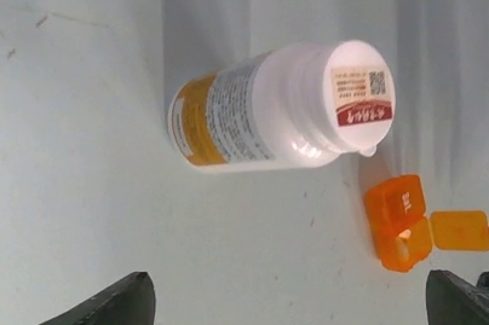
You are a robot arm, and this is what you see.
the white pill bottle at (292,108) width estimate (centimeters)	4.5
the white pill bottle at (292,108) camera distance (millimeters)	186
